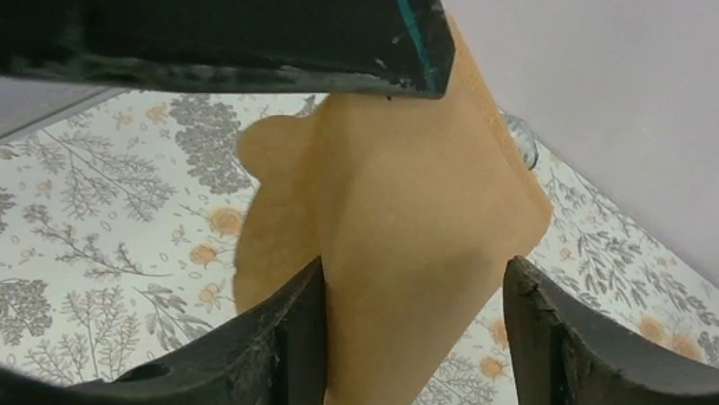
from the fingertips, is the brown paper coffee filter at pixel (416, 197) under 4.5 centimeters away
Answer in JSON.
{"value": true}
